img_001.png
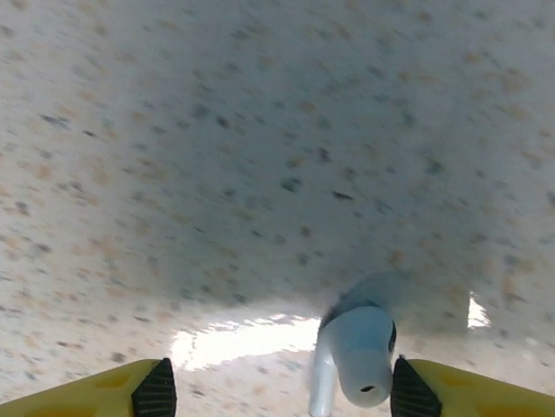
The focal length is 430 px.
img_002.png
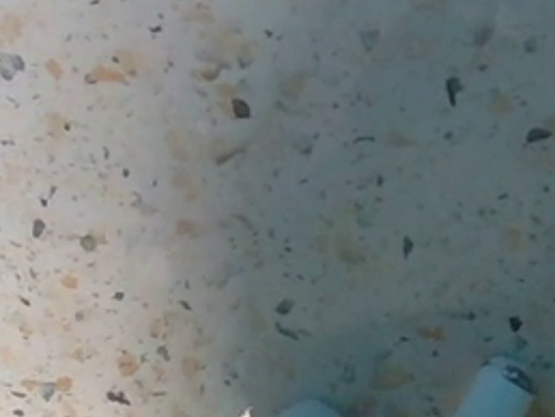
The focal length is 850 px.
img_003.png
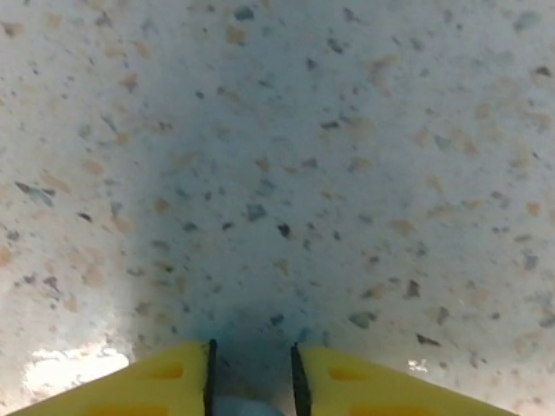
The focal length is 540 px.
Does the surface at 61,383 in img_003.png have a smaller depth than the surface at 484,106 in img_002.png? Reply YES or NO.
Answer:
NO
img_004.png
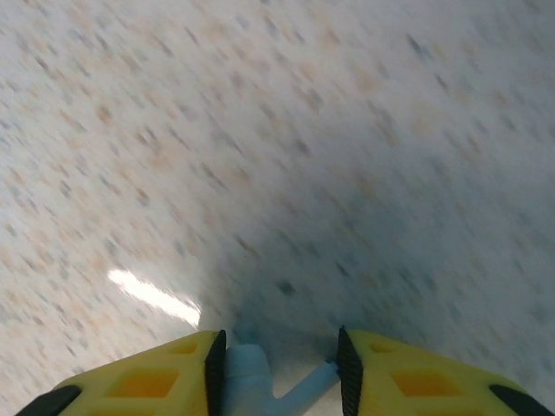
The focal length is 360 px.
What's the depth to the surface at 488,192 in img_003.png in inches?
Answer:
3.5in
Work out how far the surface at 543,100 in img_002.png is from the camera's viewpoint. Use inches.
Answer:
3.0in
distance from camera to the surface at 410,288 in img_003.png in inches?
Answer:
3.7in
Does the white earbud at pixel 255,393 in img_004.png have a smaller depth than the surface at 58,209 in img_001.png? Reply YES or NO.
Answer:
YES
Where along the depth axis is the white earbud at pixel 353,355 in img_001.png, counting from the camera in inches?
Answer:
3.7in
